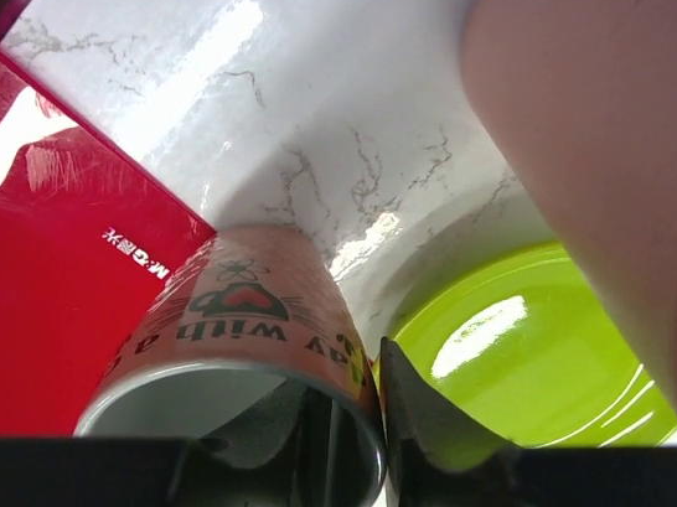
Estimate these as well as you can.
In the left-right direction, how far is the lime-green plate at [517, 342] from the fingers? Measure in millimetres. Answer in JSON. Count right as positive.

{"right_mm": 67}

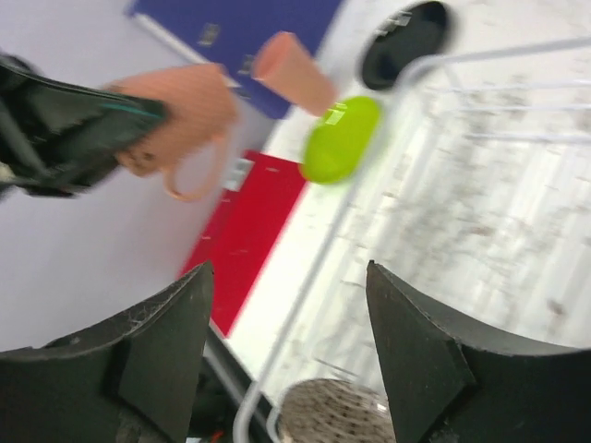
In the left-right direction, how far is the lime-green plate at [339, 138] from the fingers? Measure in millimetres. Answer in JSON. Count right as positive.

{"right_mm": 76}

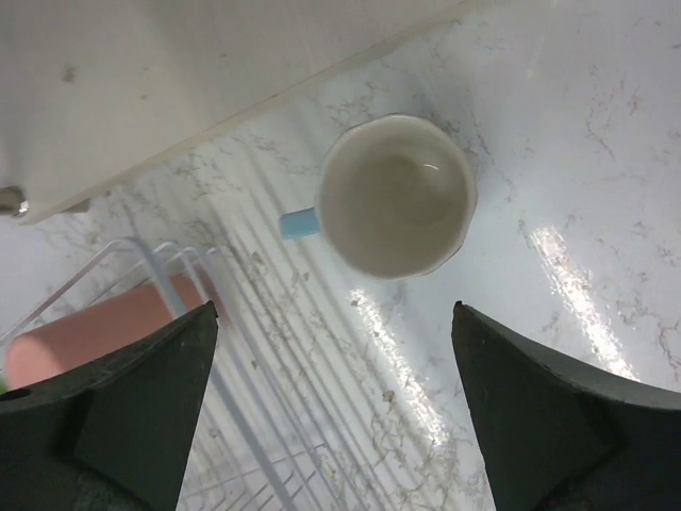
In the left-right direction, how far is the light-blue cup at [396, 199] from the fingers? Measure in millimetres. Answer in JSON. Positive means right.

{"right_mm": 46}

